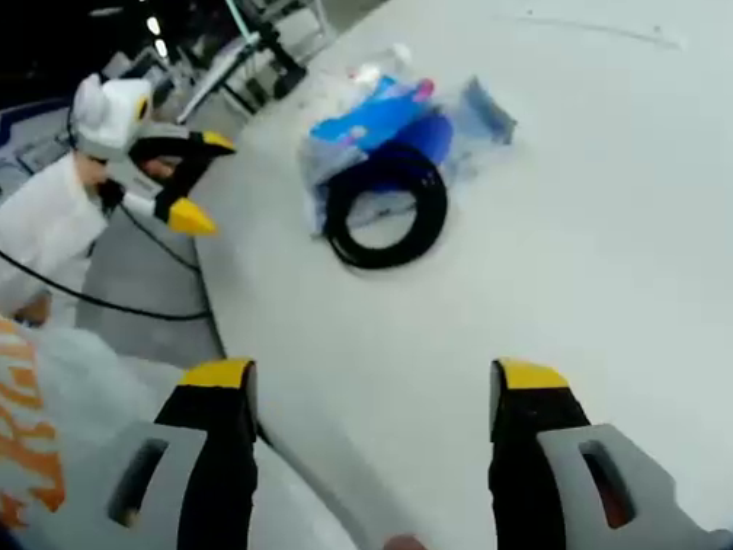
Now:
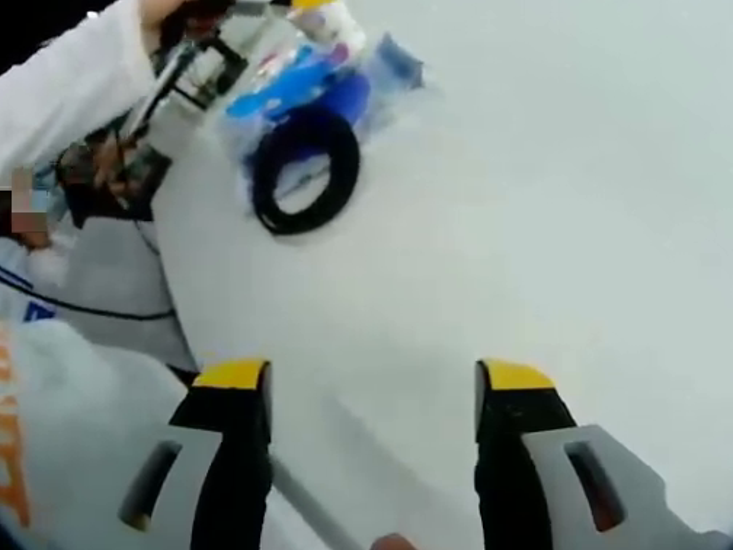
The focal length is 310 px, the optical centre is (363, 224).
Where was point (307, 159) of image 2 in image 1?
[386, 192]
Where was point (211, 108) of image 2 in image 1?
[263, 113]
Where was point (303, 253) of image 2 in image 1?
[380, 288]
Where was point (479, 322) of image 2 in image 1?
hidden
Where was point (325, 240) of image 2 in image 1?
[408, 280]
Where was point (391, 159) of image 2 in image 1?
[478, 208]
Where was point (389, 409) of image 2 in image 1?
[459, 444]
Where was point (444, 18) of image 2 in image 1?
[525, 67]
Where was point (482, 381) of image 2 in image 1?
on the gripper
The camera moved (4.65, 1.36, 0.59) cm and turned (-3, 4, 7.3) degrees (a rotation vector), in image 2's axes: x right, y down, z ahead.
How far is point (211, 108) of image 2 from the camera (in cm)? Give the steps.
In image 1: (263, 113)
Lens distortion: too large to triangulate
Estimated depth ≈ 61.8 cm
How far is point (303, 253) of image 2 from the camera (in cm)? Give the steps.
In image 1: (380, 288)
Lens distortion: small
Corrected for the turn = (380, 288) rotated by (3, -4, -7.3) degrees = (365, 270)
Parallax in x = 365 − 303 = 62 px
Pixels from centre = 365 − 363 = 2 px
Depth = (focal length × move right − pixels from centre × move ahead) / parallax = (310 × 4.65 − 2 × 0.59) / 62 = (1441.5 − 1.18) / 62 = 1440.32 / 62 = 23.2 cm
